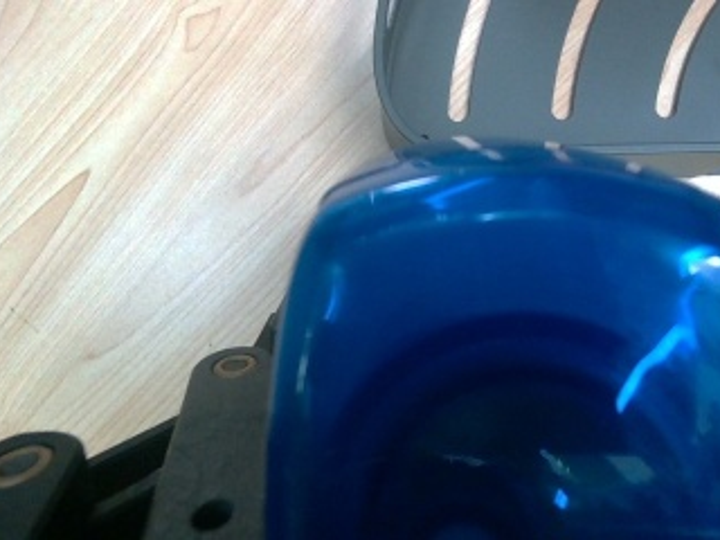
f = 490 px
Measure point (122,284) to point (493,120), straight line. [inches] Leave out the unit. 6.4
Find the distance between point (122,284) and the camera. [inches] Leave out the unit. 8.0
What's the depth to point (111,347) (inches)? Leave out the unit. 8.0
